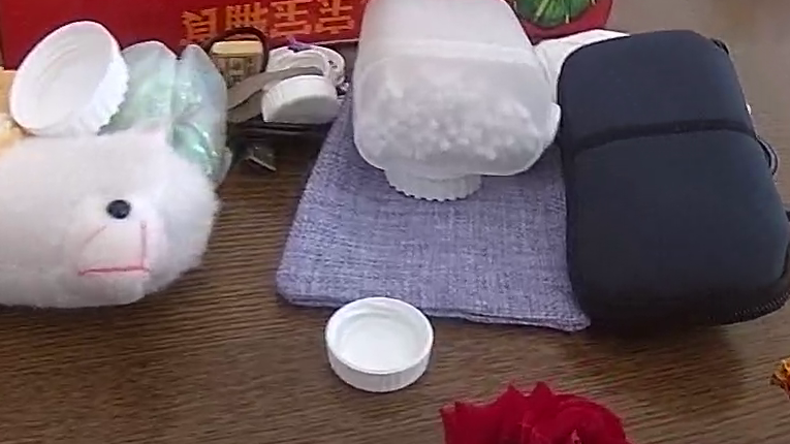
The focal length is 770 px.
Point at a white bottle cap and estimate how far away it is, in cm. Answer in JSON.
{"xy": [380, 343], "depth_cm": 21.5}
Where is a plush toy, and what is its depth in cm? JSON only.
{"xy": [42, 207], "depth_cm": 19.0}
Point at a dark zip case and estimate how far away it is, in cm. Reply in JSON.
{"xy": [667, 181], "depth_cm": 24.4}
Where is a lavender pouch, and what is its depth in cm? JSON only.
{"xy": [419, 238], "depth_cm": 26.0}
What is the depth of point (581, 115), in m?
0.275
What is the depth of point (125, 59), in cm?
23.6
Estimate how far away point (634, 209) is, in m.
0.242
